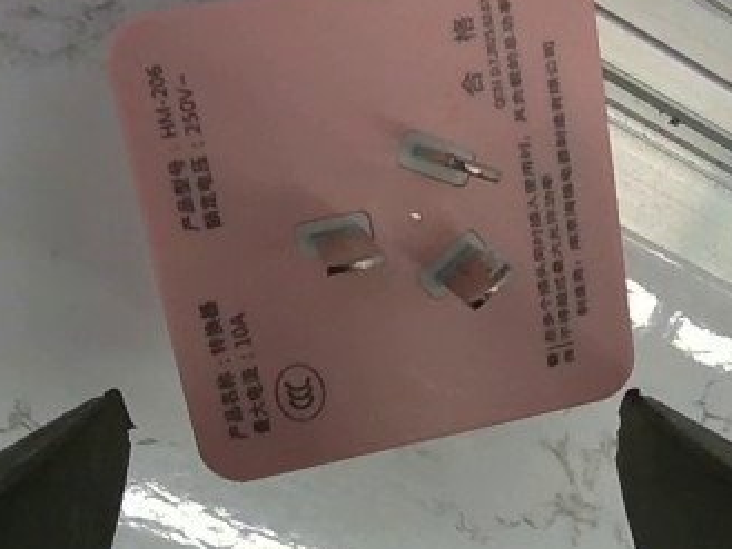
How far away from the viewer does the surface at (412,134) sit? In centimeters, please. ~10.8 cm
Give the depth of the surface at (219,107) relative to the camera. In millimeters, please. ~105 mm
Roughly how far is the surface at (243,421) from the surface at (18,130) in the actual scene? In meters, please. ~0.082 m
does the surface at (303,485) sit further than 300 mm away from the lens No
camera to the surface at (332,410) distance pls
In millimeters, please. ~114 mm
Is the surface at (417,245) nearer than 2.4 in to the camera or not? No
